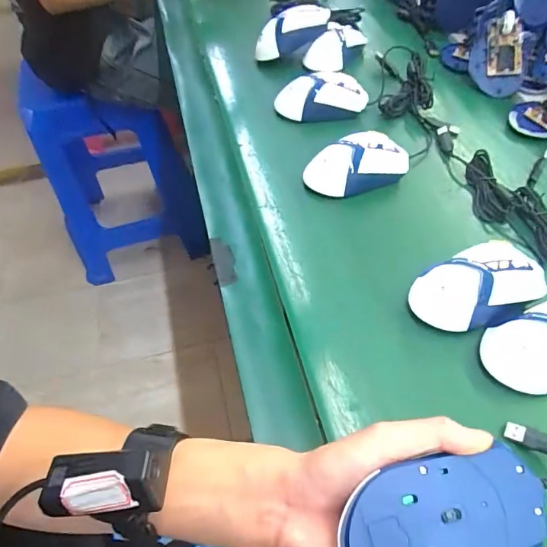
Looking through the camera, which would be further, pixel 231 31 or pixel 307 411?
pixel 231 31

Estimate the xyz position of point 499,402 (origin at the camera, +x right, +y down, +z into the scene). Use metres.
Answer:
(0.189, 0.109, 0.346)

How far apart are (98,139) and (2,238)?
649mm

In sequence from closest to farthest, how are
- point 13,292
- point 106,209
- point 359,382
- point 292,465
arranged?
point 292,465 < point 359,382 < point 13,292 < point 106,209

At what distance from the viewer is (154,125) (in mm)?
1288

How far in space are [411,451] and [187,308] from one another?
124.8cm

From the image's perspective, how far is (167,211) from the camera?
1.568m

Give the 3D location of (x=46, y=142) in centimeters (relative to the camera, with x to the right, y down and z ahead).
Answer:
(-64.2, -36.9, 123.9)

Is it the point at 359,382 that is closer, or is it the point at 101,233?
the point at 359,382

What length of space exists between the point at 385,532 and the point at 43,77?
1319 mm

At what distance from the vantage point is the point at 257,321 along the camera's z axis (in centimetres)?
37.9

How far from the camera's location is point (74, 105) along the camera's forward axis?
1.124 m

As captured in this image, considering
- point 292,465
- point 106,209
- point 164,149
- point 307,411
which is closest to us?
point 292,465

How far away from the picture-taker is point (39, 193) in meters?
1.755

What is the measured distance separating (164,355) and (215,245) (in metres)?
0.885

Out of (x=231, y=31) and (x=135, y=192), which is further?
(x=135, y=192)

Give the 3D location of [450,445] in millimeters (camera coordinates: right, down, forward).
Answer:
(101, 99, 236)

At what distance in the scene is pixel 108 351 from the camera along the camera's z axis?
4.338 ft

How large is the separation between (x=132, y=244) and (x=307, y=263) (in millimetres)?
1108

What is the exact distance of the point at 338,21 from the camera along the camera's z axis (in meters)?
0.754

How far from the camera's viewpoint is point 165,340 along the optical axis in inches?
49.75

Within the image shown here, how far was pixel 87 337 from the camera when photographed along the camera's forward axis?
136.4 centimetres

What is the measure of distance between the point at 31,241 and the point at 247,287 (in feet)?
5.002
